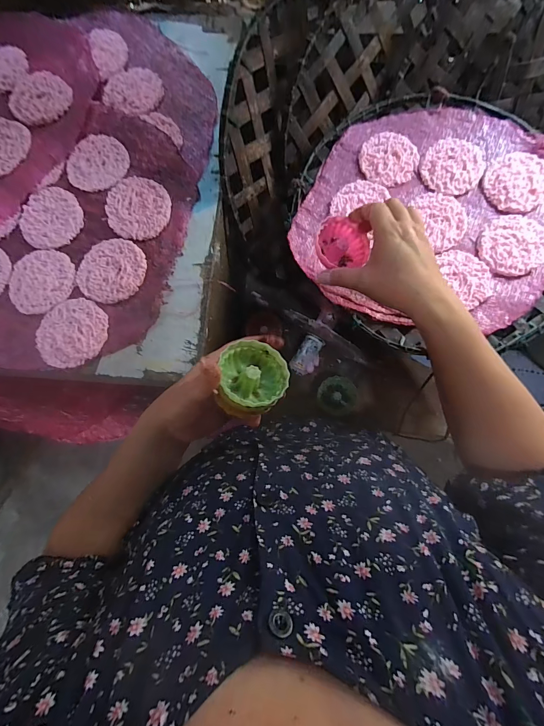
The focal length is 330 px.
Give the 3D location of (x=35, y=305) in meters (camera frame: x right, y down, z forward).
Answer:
(-0.277, -0.067, 0.388)

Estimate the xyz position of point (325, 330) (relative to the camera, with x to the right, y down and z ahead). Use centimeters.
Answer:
(8.7, -5.4, 54.3)

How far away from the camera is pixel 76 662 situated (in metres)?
0.194

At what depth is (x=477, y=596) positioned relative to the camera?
0.604 ft

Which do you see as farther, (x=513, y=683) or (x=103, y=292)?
(x=103, y=292)

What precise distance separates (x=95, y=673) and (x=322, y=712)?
0.126 metres

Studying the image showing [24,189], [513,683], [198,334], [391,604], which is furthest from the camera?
[24,189]

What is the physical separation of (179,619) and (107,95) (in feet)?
1.938

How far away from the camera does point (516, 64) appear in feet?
1.488

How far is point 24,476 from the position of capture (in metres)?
1.347

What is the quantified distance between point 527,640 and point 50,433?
70.3 cm

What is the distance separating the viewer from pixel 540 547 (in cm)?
21.8

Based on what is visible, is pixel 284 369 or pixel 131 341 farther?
pixel 131 341

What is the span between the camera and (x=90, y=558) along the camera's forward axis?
0.312 metres

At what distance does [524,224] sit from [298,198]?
0.282 m

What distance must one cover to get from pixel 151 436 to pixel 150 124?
15.42 inches

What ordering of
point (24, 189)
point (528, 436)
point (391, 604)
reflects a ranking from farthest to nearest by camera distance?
point (24, 189) > point (528, 436) > point (391, 604)

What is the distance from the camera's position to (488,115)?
439mm

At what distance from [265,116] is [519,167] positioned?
329 millimetres

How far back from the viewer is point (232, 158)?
39.3 centimetres

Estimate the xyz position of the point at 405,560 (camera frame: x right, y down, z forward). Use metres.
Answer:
(0.084, 0.123, 0.207)

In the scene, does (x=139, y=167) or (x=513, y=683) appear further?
(x=139, y=167)

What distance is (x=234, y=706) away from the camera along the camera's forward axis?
16.2 centimetres
